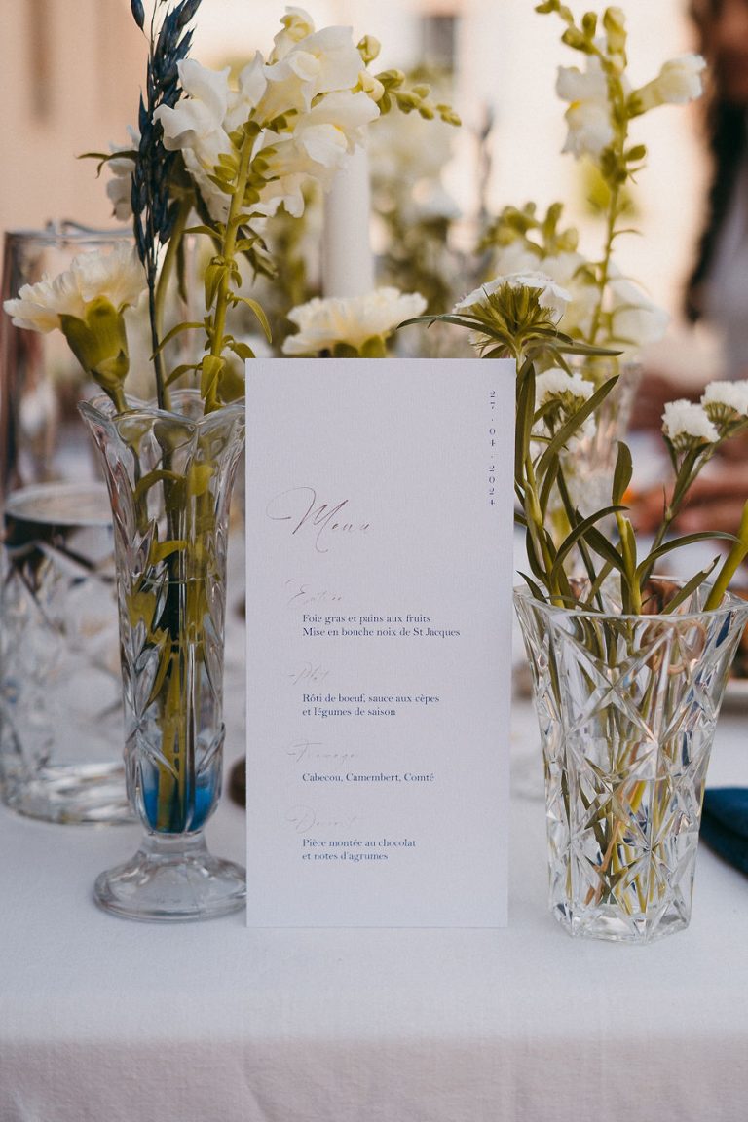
Which of the white carnation near <350, 319> and the footed glass vase near <169, 642> is the physically bigger object? -> footed glass vase
How wide must the gripper open to fit around the green stem near <230, 266>? Measure in m. Number only. -> 0.004
Grasp planning: width of the white menu card near <380, 642>? Measure in m. Number only. -> 0.098
Okay, the white candle versus the green stem near <230, 266>: which one's closer to the camera? -> green stem
How long does the white menu card near <380, 642> measure from end to end? Measure in m. Number only. -> 0.212
